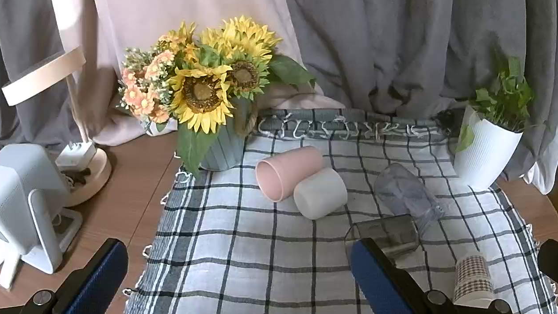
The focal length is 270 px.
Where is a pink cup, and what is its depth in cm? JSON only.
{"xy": [280, 172], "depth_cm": 41.3}
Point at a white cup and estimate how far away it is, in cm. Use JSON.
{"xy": [321, 193], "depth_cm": 38.7}
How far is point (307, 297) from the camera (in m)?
0.316
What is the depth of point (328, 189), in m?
0.387
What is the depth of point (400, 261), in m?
0.329
